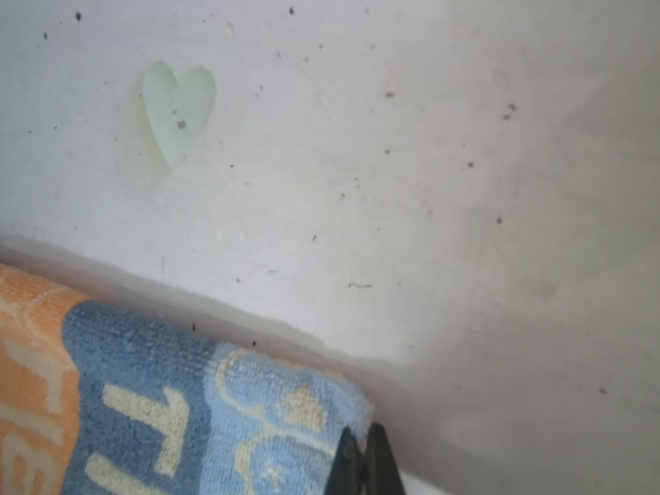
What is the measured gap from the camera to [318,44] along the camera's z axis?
0.098 m

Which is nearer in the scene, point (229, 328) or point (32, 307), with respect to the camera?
point (229, 328)

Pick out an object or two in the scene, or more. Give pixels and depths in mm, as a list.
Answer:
- towel (105, 428): 138 mm

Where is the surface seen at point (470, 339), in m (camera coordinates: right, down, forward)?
(0.037, 0.023, 0.083)

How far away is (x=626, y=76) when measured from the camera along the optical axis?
0.067 meters

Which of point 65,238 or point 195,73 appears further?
point 65,238

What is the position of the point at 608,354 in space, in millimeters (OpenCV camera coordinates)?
(65, 23, 70)

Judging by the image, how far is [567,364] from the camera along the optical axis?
7.4 centimetres

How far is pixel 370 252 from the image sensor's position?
9.4 cm

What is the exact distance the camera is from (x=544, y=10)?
0.073m

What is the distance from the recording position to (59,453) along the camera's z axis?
153 millimetres

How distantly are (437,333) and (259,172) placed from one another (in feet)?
0.234

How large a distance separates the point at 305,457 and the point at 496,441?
5.5 centimetres

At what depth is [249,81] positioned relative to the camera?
109 millimetres

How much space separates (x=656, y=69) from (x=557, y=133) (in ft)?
0.069

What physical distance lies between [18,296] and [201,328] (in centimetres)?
8.3

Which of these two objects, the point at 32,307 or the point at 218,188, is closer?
the point at 218,188

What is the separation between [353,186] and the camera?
9.5 centimetres
